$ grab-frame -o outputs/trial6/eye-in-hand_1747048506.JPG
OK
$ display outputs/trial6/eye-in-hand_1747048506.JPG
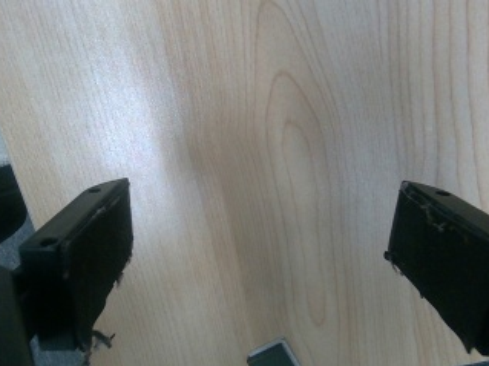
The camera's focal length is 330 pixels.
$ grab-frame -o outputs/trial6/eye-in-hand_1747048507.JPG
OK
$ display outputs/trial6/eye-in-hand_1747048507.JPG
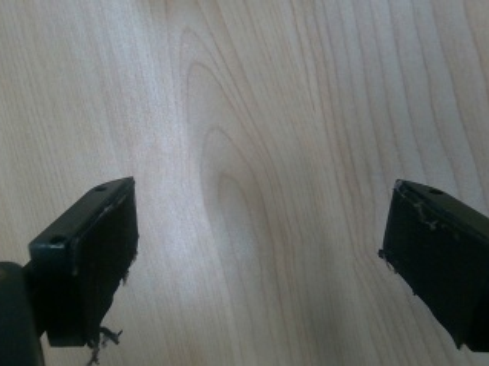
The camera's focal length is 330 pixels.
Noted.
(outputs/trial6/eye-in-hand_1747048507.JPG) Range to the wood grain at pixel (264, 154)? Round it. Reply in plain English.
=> I'd estimate 0.15 m.
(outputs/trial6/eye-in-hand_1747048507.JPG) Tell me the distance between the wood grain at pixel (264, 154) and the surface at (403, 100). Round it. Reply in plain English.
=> About 0.06 m apart.
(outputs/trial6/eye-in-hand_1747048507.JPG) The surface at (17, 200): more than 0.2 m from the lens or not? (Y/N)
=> N.
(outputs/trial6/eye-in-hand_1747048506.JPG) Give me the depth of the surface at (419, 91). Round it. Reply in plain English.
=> 0.15 m, roughly.
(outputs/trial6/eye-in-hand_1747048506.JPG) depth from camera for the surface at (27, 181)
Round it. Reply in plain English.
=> Looks like 0.15 m.
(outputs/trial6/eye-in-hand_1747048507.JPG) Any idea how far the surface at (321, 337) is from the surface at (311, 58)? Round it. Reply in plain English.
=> That's roughly 0.12 m.
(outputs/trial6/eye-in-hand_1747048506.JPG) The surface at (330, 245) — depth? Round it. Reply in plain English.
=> Somewhere near 0.16 m.
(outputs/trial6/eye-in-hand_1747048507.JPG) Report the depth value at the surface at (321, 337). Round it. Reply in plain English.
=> Its depth is about 0.15 m.
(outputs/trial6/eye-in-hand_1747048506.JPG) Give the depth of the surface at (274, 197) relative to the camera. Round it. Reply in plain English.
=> That's 0.16 m.
